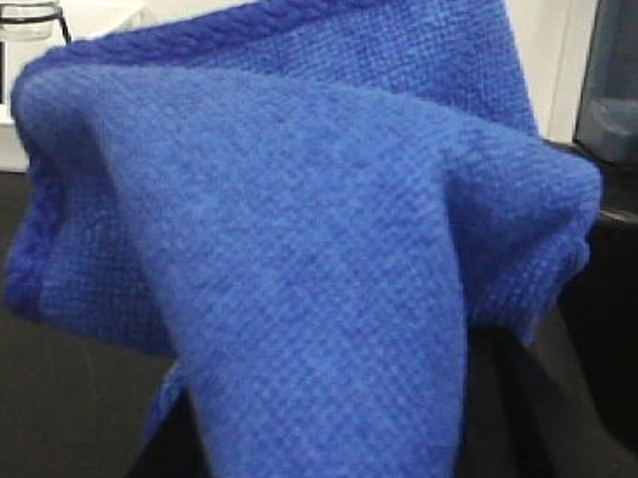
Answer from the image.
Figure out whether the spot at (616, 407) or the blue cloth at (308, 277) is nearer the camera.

The nearer one is the blue cloth at (308, 277).

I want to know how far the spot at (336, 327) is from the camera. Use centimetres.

Roughly 9.0 cm.

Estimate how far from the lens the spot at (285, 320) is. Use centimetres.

The spot at (285, 320) sits about 9.0 cm away.

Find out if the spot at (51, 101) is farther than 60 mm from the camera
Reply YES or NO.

YES

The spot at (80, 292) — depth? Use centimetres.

The camera is 11.2 cm from the spot at (80, 292).

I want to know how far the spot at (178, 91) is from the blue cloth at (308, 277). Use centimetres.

Approximately 3.0 cm.

